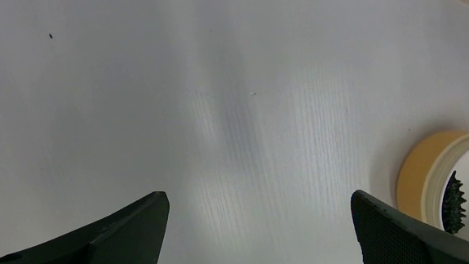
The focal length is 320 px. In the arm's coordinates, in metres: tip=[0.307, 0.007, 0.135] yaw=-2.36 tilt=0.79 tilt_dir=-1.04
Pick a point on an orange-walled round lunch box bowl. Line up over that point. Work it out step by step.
Orange-walled round lunch box bowl: pixel (418, 175)
Spot straight below the gripper: (223, 166)
Gap right in the image ≈ 0.170 m
Gap up in the image ≈ -0.011 m
Image right, in the arm's axes = (cos(yaw), sin(yaw)) = (cos(-2.36), sin(-2.36)) = (-0.710, -0.704)
Image up, in the arm's axes = (-sin(yaw), cos(yaw)) = (0.704, -0.710)
Move = gap right · image right + gap up · image up = 0.170 · (-0.710, -0.704) + (-0.011) · (0.704, -0.710) = (-0.128, -0.112) m
New position = tip + move = (0.307, 0.007) + (-0.128, -0.112) = (0.179, -0.105) m
Distance to move = √((-0.128)² + (-0.112)²) = 0.170 m
Lined up to begin with (within 0.02 m)? 0.170 ≥ 0.02, so no
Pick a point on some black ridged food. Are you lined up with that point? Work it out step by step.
Black ridged food: pixel (455, 204)
Spot straight below the gripper: (223, 166)
Gap right in the image ≈ 0.209 m
Gap up in the image ≈ -0.040 m
Image right, in the arm's axes = (cos(yaw), sin(yaw)) = (cos(-2.36), sin(-2.36)) = (-0.710, -0.704)
Image up, in the arm's axes = (-sin(yaw), cos(yaw)) = (0.704, -0.710)
Move = gap right · image right + gap up · image up = 0.209 · (-0.710, -0.704) + (-0.040) · (0.704, -0.710) = (-0.177, -0.119) m
New position = tip + move = (0.307, 0.007) + (-0.177, -0.119) = (0.130, -0.112) m
Distance to move = √((-0.177)² + (-0.119)²) = 0.213 m
Lined up (within 0.02 m)? 0.213 ≥ 0.02, so no
